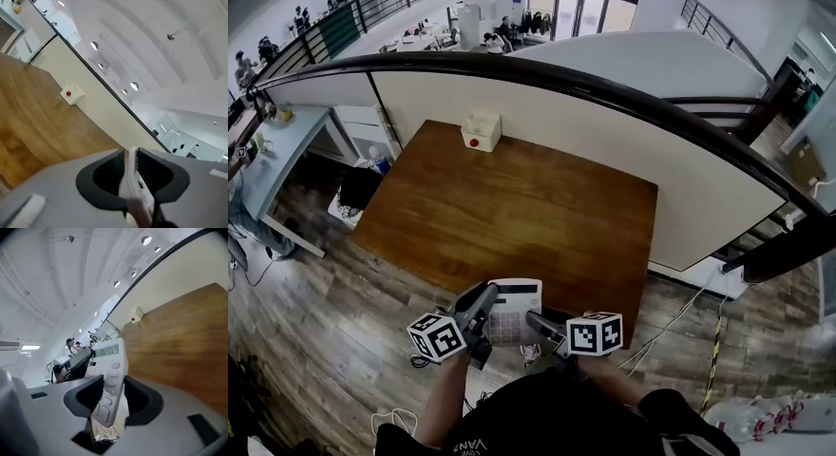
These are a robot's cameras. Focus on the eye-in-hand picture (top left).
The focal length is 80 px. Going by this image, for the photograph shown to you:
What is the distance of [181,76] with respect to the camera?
247.3 centimetres

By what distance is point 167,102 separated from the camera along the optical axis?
2.892 metres

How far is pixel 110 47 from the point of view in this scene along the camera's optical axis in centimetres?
383.1

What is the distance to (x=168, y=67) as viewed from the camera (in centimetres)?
266.7

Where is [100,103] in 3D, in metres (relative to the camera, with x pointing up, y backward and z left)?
(0.082, -0.647, 0.105)

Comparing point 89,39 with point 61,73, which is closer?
point 61,73

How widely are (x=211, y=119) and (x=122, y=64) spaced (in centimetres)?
470.6

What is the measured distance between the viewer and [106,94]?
63.5 centimetres

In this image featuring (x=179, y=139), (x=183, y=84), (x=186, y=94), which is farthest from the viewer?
(x=179, y=139)

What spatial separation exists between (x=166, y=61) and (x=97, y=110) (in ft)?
11.565

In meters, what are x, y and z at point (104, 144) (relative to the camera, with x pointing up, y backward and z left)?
(-0.187, -0.518, 0.064)

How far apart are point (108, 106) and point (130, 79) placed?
4.585m

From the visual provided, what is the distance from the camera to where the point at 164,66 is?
2763 mm

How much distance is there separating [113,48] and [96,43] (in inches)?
38.19

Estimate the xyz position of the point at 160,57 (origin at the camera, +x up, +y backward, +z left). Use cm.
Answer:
(233.0, -260.3, -177.2)

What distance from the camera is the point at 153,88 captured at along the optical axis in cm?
410.4

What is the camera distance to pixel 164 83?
346.3cm

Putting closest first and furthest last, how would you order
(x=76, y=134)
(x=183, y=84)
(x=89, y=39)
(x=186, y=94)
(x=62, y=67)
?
(x=76, y=134), (x=62, y=67), (x=186, y=94), (x=183, y=84), (x=89, y=39)

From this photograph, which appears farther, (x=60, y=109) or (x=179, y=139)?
(x=179, y=139)

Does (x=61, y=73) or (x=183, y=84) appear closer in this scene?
(x=61, y=73)

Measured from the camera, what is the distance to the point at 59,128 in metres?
0.316

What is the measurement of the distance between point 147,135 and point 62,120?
65.8cm

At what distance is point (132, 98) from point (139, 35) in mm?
3424
